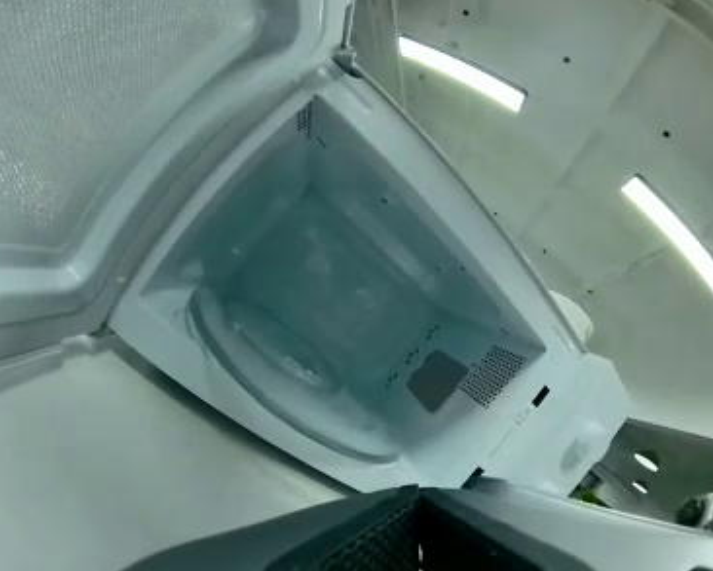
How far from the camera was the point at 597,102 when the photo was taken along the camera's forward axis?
1831mm

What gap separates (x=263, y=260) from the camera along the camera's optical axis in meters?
0.429

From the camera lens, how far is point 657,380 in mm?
2497

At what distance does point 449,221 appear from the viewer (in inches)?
7.93

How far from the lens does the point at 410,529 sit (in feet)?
0.260

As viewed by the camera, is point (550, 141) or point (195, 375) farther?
point (550, 141)

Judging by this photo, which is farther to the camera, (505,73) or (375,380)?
(505,73)

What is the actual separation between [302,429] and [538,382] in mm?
208

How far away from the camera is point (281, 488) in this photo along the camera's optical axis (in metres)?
0.179

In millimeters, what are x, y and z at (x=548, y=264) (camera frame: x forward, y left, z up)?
(3872, -2855, 419)

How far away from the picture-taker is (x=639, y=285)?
2.538 m

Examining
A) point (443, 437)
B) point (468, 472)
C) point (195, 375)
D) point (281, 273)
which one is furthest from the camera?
point (281, 273)

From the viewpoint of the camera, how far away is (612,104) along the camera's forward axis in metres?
1.725

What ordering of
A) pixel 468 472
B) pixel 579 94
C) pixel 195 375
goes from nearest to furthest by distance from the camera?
pixel 195 375 < pixel 468 472 < pixel 579 94

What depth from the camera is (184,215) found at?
0.173 m

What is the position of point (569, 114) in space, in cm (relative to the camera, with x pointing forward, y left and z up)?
(212.2, -182.7, 167.0)

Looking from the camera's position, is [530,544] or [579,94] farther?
[579,94]

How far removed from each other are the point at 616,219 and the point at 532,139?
124.8 centimetres

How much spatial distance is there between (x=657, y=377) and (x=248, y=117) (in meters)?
4.812

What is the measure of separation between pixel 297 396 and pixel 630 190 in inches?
100.89

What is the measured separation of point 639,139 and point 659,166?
0.299m

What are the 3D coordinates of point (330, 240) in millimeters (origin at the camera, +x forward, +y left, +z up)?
(443, 39, 66)

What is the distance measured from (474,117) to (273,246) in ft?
11.533
